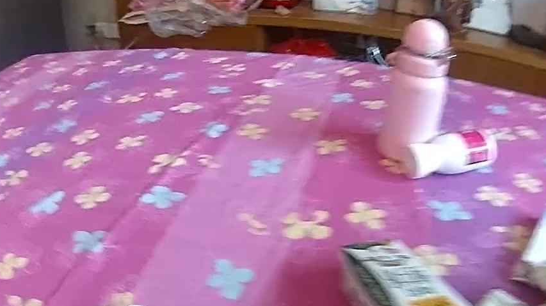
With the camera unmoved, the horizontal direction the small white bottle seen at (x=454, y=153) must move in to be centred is left.
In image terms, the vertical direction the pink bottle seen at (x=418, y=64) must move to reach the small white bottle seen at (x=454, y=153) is down.
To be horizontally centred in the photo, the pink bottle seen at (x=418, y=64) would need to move left.
